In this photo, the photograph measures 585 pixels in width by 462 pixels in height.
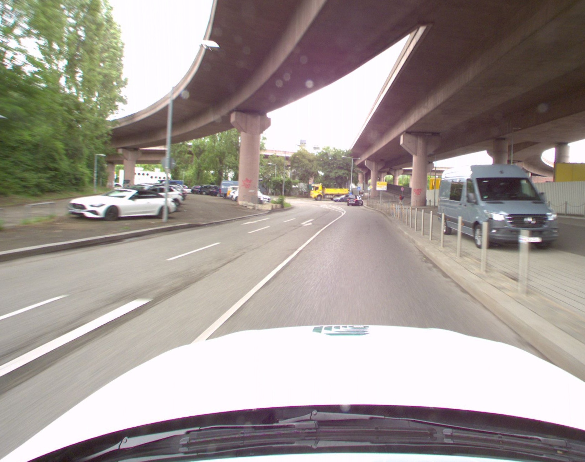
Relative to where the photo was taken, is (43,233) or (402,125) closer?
(43,233)

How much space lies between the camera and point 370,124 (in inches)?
2108

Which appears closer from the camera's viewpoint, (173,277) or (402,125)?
(173,277)

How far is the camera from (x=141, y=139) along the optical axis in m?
62.9

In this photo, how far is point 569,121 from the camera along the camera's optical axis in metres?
32.2

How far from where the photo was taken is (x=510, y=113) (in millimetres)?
39681

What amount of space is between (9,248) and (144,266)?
3855 mm

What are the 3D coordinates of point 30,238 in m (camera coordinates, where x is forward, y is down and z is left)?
(10.61, 0.13, 7.07)

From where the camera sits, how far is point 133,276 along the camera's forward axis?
6885 millimetres

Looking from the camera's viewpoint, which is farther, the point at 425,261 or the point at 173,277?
the point at 425,261

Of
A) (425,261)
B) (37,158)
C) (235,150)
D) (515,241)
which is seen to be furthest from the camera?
(235,150)

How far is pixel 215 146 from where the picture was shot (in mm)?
69682

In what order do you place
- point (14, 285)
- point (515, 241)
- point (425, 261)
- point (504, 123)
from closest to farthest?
point (14, 285)
point (425, 261)
point (515, 241)
point (504, 123)

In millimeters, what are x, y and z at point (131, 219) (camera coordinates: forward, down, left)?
(17447, -637, 7390)

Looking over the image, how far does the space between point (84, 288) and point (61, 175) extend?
31.5m

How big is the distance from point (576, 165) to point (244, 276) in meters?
33.0

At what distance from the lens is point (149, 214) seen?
17819 millimetres

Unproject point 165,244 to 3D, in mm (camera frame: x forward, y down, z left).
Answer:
(10827, 328, 3624)

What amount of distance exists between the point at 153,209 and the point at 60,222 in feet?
13.0

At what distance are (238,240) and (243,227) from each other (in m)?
4.71

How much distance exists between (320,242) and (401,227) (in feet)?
16.2

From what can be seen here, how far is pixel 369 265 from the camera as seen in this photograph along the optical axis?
7414mm

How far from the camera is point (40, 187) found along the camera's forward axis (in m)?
27.1
